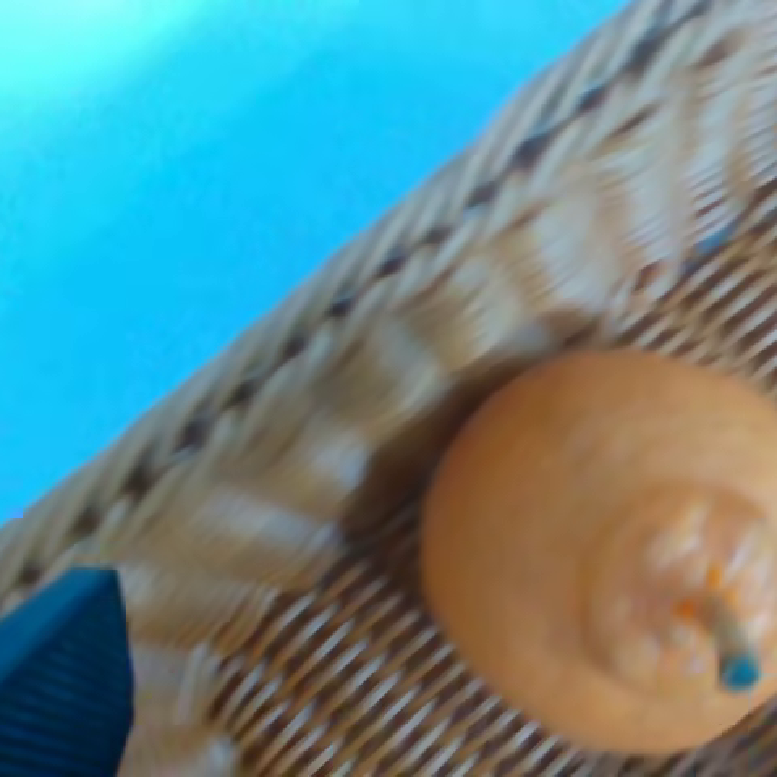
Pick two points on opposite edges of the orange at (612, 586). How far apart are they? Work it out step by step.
Real size ~ 7.7 cm
Endpoints: (566, 740), (682, 361)
Size in pixels = sqrt((682 - 566)**2 + (740 - 361)**2) = 396 px
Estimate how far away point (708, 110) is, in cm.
19.5
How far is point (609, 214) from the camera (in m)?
0.197
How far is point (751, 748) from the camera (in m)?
0.237
